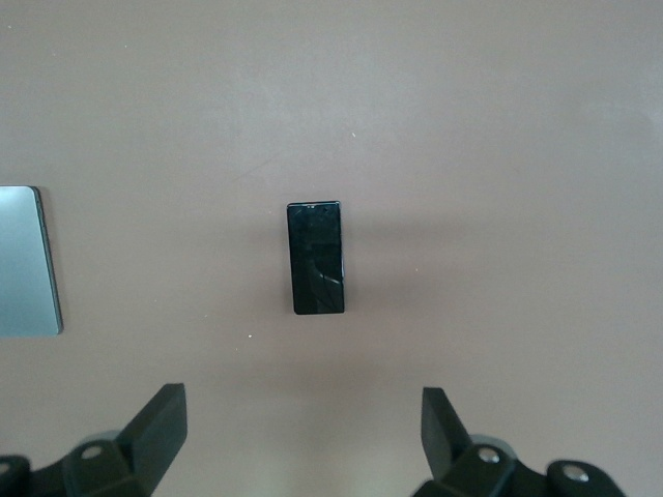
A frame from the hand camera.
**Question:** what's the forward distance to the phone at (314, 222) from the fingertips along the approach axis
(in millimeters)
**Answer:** 383

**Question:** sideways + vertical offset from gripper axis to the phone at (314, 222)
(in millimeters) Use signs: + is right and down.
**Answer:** (-12, -53)

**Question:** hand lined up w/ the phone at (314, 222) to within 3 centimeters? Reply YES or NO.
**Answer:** NO

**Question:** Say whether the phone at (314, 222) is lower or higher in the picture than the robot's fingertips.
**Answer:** higher

